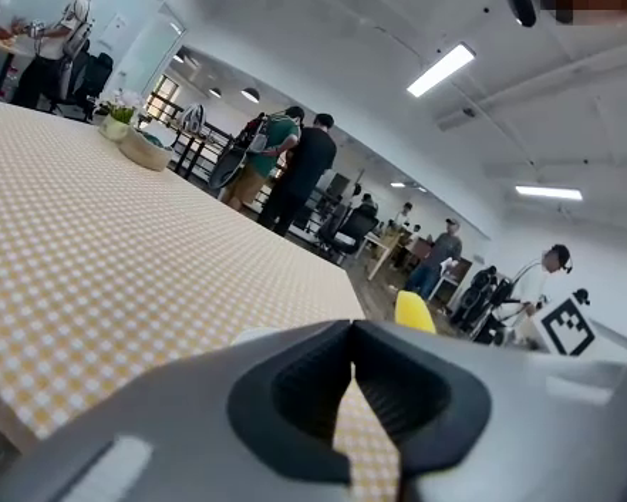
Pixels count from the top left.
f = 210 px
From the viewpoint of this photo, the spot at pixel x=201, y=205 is 0.66 metres away.
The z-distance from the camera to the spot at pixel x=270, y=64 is 2.91 metres.
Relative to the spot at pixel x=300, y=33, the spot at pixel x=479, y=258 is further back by 1.67 metres.
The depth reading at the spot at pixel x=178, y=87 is 4.49 metres.
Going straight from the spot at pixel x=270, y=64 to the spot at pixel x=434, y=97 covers 3.00 metres.
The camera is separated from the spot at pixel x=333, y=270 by 0.83 metres.
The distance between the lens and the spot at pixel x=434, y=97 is 2.75 metres.
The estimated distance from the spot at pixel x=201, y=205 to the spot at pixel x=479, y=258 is 5.73 metres.
